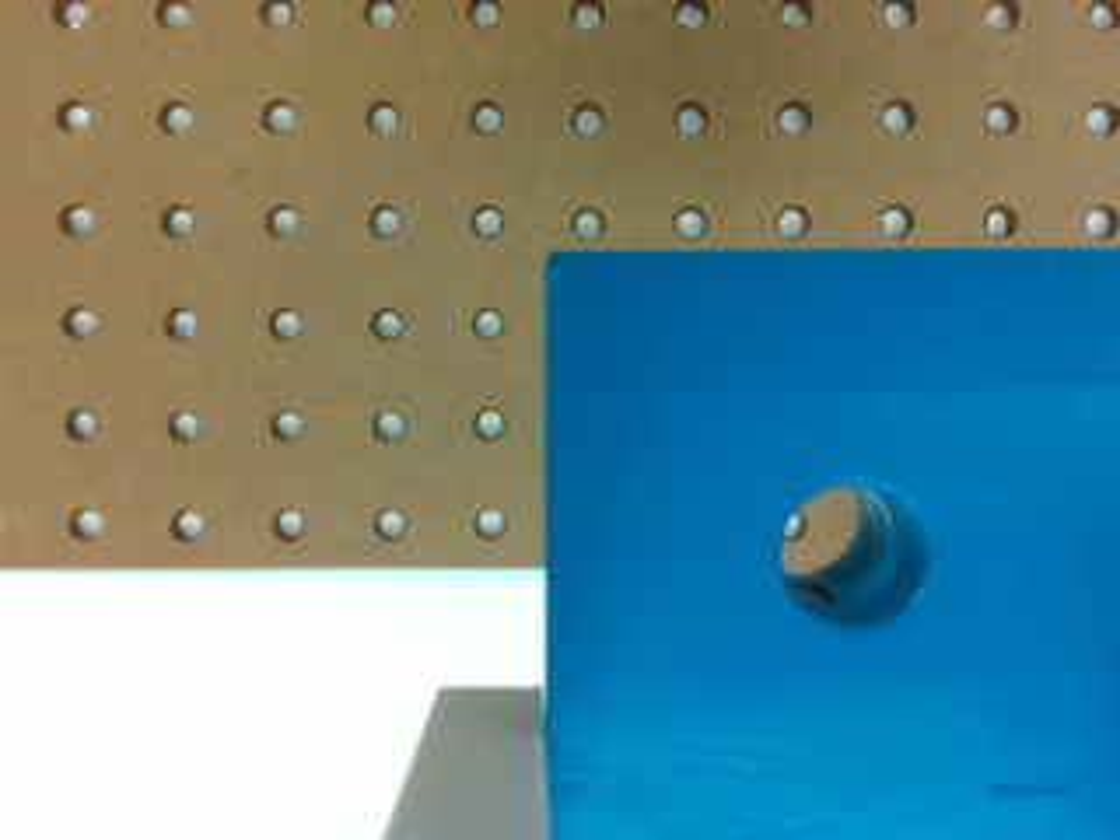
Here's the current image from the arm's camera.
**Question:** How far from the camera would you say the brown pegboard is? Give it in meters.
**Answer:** 0.261 metres

